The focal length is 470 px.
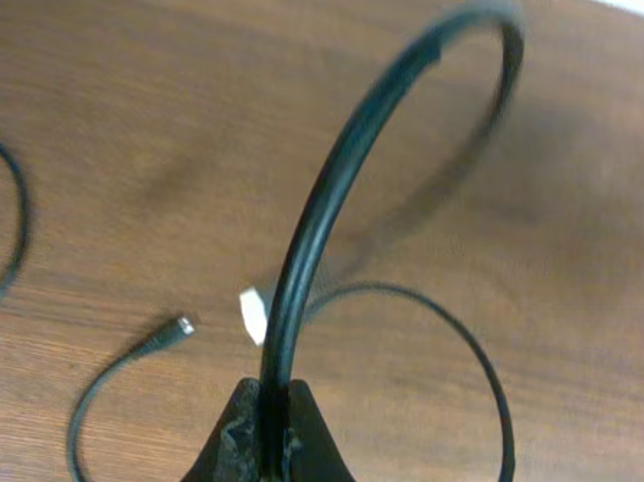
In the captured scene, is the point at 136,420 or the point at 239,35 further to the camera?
the point at 239,35

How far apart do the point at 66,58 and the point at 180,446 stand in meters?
0.303

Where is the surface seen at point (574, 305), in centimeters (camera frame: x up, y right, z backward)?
(-5.6, 21.7, -42.2)

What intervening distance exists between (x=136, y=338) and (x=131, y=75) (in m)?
0.205

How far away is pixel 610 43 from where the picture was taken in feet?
1.654

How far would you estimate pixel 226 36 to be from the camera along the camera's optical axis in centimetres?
38.8

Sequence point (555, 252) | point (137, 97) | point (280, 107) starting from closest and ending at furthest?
point (137, 97)
point (280, 107)
point (555, 252)

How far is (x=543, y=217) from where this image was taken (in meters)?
0.434

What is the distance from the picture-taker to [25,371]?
29.4 centimetres

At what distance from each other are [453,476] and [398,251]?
0.176m

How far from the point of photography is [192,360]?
1.067ft

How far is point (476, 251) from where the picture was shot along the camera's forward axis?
40.7 centimetres

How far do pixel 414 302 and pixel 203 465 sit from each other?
333 millimetres

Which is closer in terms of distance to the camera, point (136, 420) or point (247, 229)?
point (136, 420)

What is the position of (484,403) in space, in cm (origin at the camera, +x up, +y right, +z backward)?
(-12.9, 12.8, -37.9)

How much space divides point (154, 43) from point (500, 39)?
1.070ft

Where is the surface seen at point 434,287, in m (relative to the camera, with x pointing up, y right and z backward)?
(-0.038, 0.090, -0.389)

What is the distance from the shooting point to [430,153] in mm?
416

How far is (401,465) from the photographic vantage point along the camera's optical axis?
35.1cm

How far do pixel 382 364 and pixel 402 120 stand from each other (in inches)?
8.23

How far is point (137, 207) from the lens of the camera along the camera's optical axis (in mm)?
337

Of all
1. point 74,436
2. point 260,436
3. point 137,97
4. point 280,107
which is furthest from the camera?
point 280,107

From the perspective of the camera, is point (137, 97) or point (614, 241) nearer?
point (137, 97)
